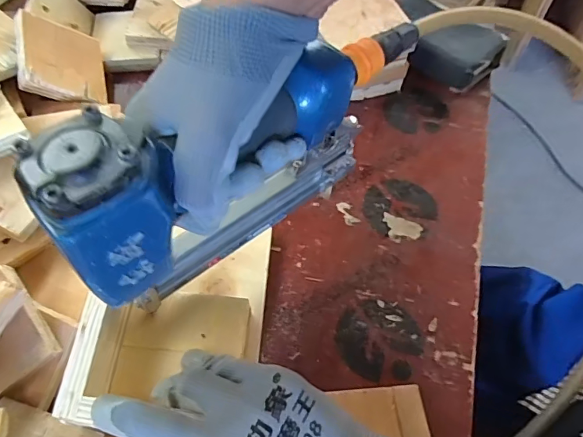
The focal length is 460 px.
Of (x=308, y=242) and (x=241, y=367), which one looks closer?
(x=241, y=367)

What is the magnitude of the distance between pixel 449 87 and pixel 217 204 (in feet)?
1.298

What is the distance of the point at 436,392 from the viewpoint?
0.373 meters

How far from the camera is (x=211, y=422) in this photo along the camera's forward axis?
24.5cm

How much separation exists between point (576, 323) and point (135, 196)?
0.456m

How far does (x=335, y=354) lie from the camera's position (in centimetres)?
38.1

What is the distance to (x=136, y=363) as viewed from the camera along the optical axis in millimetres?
322

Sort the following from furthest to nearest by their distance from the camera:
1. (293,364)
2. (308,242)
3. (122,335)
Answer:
(308,242) > (293,364) > (122,335)

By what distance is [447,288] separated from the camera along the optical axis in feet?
1.382

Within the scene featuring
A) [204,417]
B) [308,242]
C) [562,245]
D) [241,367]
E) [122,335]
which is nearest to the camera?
[204,417]

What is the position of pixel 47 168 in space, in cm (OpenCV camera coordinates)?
(-10.9, -2.2, 19.0)

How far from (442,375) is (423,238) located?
12.5 cm

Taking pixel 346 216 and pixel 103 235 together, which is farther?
pixel 346 216

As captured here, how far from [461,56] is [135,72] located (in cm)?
36.7

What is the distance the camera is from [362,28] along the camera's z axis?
0.487 metres

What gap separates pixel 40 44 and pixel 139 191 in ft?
1.135

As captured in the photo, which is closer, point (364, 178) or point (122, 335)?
point (122, 335)

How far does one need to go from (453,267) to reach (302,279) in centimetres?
13.7

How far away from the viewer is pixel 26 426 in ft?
0.980

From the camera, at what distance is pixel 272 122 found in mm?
268

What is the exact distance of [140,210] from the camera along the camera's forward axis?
213 millimetres

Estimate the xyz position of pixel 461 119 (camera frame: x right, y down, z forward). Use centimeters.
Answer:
(17.8, -10.6, 52.4)

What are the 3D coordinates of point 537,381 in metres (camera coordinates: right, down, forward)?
(0.232, 0.157, 0.468)
